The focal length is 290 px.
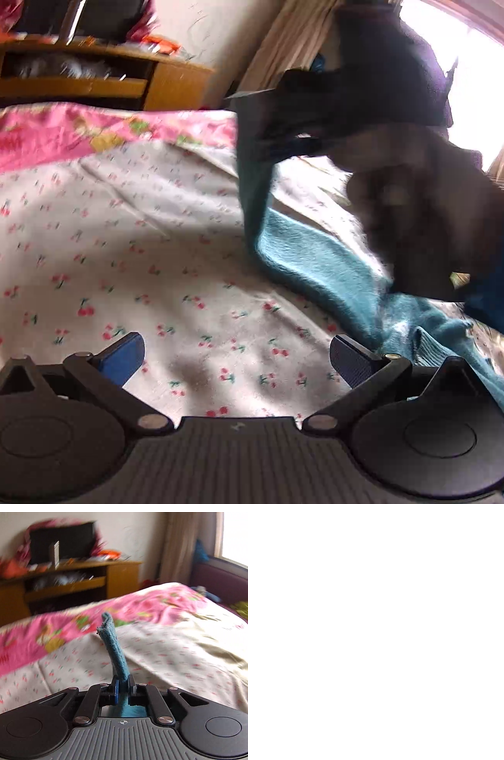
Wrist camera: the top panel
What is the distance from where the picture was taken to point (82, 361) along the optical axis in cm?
8.1

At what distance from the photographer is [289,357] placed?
202mm

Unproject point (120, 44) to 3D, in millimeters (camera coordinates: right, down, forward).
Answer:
(-555, -919, 928)

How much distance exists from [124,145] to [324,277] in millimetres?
331

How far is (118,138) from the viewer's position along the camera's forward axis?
0.381 metres

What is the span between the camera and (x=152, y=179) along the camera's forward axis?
1.144 ft

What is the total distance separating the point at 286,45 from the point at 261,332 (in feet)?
7.521

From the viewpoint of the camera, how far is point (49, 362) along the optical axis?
129 millimetres

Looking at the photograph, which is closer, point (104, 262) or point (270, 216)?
point (104, 262)

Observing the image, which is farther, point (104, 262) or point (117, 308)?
point (104, 262)

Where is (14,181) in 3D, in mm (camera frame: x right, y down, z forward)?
(-248, -80, 222)

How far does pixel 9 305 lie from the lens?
142 mm

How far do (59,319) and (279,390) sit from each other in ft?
0.504

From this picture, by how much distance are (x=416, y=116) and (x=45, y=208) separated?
0.310m

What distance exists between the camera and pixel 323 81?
154 mm

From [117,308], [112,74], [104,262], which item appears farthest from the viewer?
[112,74]

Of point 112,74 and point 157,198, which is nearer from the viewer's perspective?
point 157,198

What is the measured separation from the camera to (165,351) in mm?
170

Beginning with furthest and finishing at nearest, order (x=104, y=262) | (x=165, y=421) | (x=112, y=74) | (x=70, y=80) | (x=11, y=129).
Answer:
1. (x=112, y=74)
2. (x=70, y=80)
3. (x=11, y=129)
4. (x=104, y=262)
5. (x=165, y=421)

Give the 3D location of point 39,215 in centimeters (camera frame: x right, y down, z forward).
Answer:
(-19.7, -3.8, 21.6)

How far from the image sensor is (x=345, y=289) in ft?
1.001

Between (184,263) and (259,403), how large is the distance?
5.29 inches

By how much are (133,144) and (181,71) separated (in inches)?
36.95
